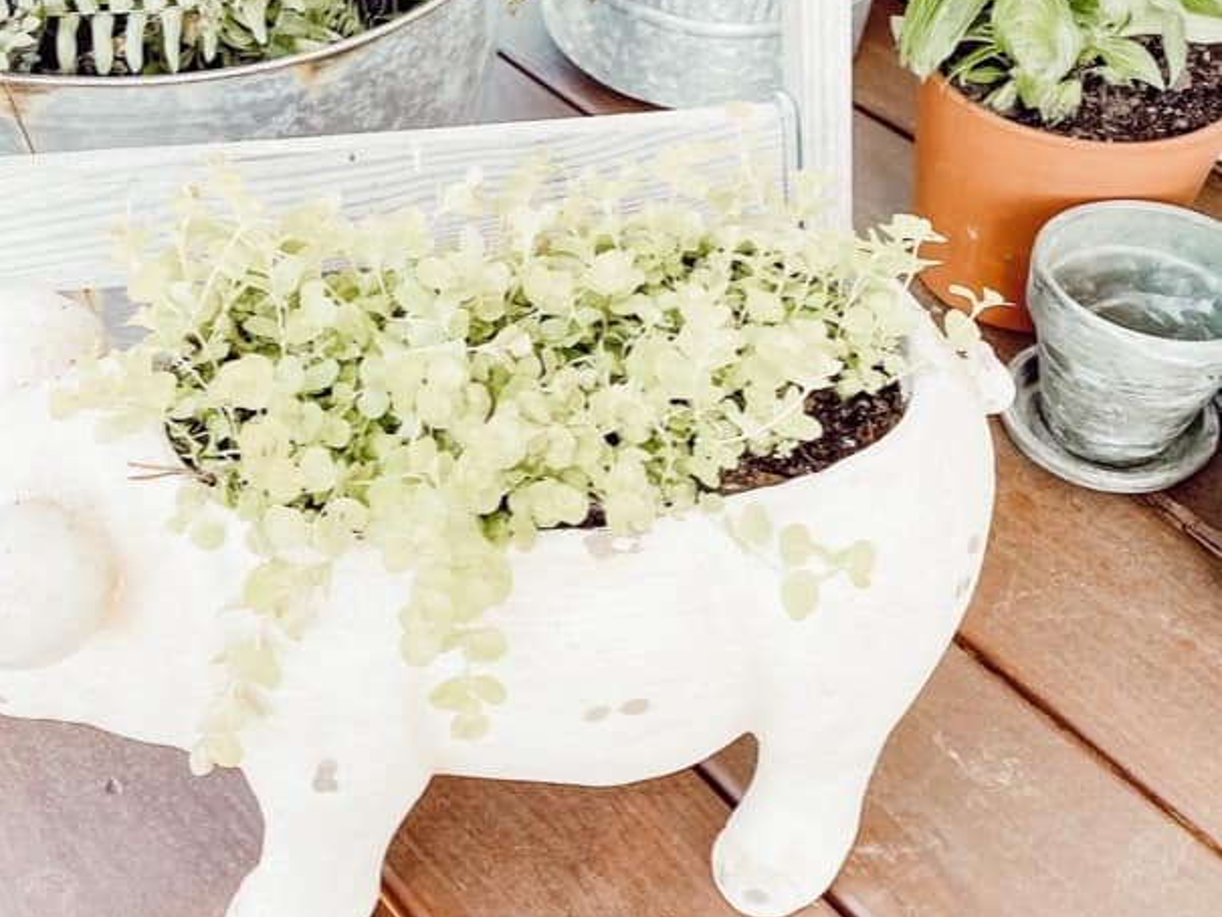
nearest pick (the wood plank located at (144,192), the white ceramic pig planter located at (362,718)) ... The white ceramic pig planter.
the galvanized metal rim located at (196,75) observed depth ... 111 centimeters.
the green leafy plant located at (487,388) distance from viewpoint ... 90 centimeters.
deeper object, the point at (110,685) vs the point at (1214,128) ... The point at (1214,128).
